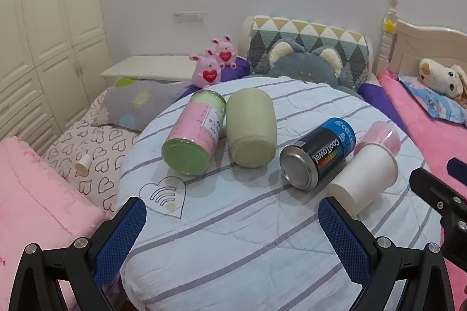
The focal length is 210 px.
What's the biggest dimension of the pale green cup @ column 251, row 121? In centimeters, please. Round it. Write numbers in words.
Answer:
twelve centimetres
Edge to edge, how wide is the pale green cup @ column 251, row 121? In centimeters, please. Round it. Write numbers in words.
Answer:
seven centimetres
